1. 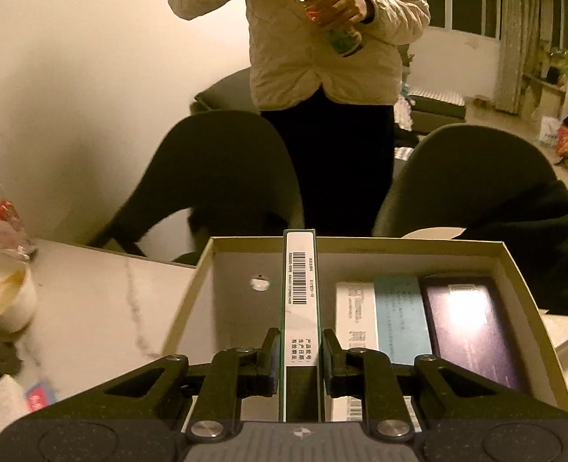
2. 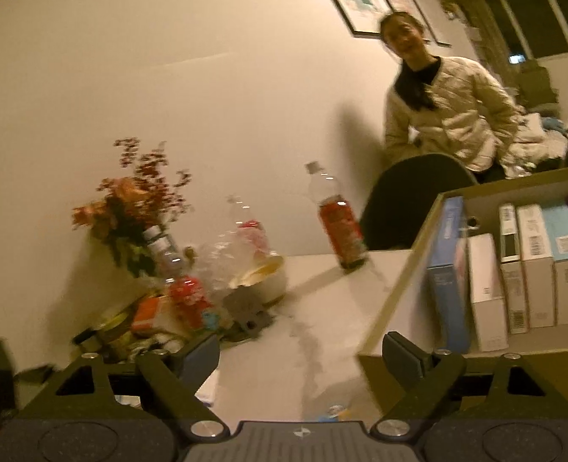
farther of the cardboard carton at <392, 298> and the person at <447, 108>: the person
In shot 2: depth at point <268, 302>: 55.8 cm
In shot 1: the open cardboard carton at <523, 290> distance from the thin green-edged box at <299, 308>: 16.7 cm
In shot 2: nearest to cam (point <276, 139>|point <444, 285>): point <444, 285>
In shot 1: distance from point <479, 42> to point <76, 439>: 473.1 cm
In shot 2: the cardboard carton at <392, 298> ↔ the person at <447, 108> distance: 106.5 cm
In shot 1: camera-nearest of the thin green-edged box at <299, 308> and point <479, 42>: the thin green-edged box at <299, 308>
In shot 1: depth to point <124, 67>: 74.3 cm
